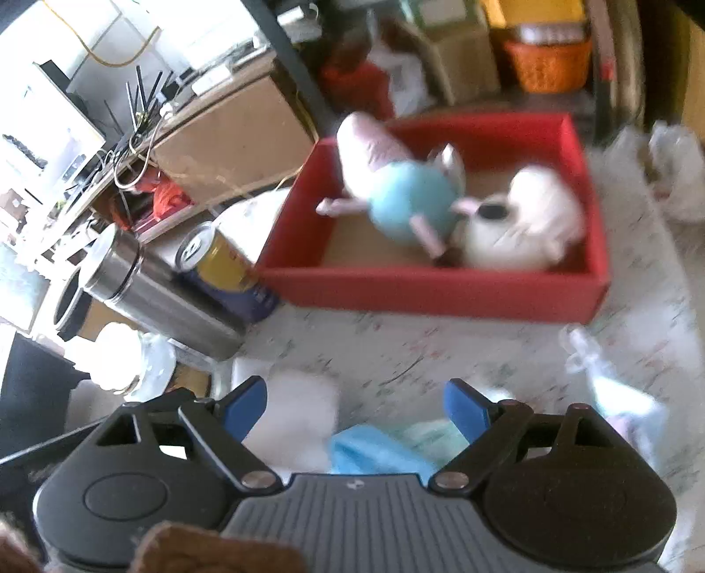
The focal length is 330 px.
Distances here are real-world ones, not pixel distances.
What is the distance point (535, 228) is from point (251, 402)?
20.1cm

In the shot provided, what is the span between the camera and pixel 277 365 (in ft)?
0.998

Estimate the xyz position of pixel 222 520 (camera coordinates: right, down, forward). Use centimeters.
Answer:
(-2.2, 3.6, 4.3)

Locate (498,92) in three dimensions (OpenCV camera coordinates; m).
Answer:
(0.300, -0.450, 0.534)

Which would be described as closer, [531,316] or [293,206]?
[531,316]

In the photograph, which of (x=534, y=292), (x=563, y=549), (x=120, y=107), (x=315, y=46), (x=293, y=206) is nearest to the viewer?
(x=563, y=549)

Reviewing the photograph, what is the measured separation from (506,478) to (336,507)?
34 mm

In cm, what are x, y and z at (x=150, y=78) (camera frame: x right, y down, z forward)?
(-66.7, -74.4, 71.6)

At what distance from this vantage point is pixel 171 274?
252 mm

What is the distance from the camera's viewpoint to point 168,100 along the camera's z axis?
57.2cm

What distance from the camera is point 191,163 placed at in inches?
26.09

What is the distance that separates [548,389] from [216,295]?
0.286 meters

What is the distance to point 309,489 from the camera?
54mm

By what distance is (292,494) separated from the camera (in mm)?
52

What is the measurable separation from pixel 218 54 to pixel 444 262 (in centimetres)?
90.0

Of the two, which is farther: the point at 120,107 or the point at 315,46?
the point at 120,107

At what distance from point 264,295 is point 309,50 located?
1.646 feet

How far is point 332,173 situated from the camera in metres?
0.354

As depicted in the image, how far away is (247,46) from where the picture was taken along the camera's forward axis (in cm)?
53.0

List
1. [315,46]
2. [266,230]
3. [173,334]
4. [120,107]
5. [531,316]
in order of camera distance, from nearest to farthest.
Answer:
1. [531,316]
2. [173,334]
3. [266,230]
4. [315,46]
5. [120,107]

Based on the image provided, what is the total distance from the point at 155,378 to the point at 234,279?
0.116m

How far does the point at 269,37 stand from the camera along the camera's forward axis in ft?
1.287

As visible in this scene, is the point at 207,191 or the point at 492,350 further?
the point at 207,191
